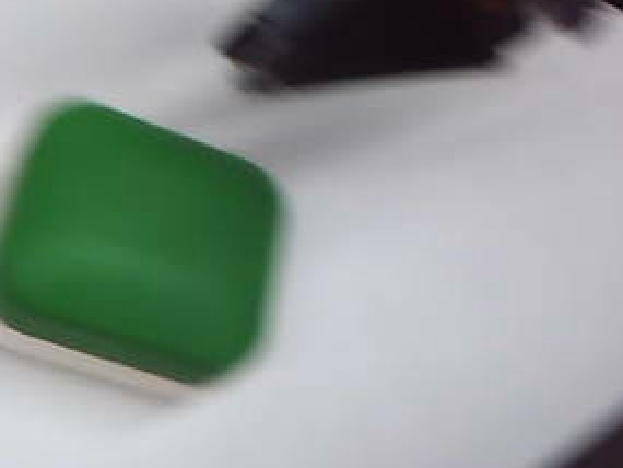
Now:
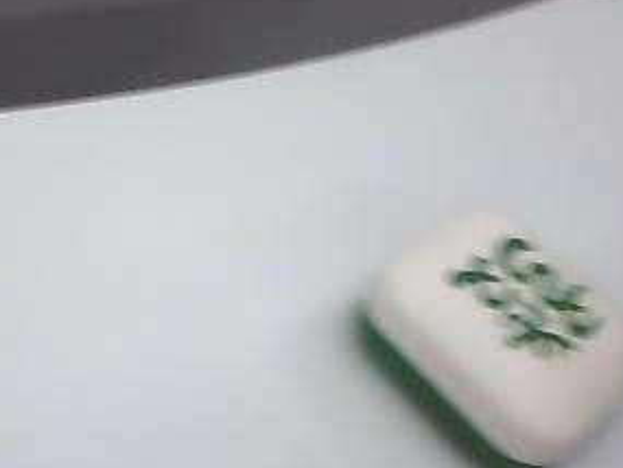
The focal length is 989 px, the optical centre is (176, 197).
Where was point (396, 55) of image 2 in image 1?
out of view
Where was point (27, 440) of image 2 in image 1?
out of view
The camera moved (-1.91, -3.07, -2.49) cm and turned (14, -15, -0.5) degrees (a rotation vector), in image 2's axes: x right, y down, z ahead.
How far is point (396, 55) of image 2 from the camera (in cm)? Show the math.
Same point in image 1: out of view, so can't triangulate
Depth by eye: about 59.2 cm
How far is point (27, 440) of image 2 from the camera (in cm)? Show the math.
Same point in image 1: out of view, so can't triangulate
Depth by eye: about 40.2 cm
